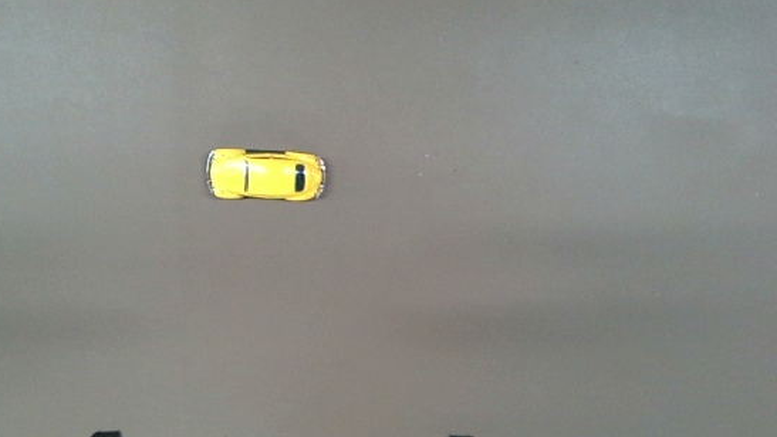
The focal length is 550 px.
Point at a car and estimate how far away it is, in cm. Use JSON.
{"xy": [239, 173], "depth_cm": 50.8}
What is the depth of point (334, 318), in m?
0.573
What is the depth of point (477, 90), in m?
0.524
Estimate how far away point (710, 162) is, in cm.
54.2
